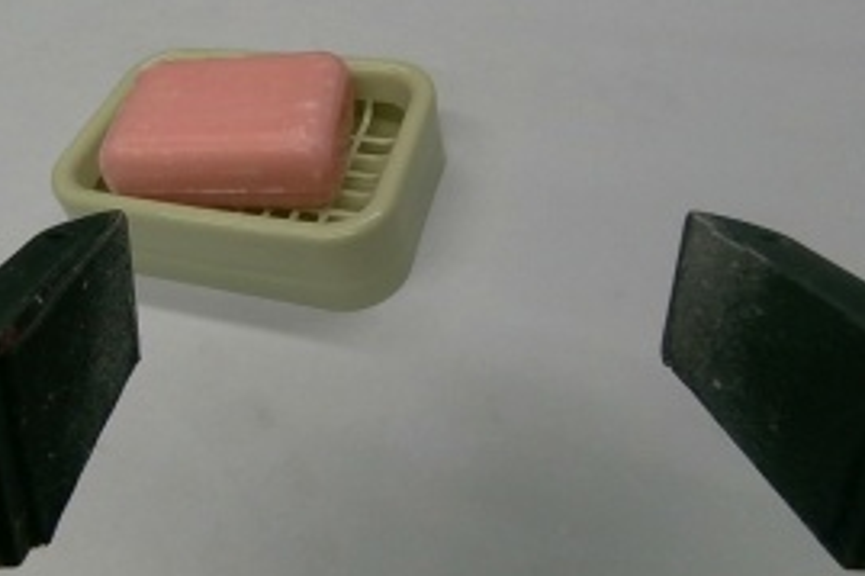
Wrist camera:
A ruler laid along the pink soap bar at column 226, row 133 would read about 7.6 cm.
In the real scene, the pink soap bar at column 226, row 133 and the soap dish at column 326, row 259 are separated by 5.0 cm, point to point.
The estimated depth of the soap dish at column 326, row 259 from the camera is 20.4 cm.
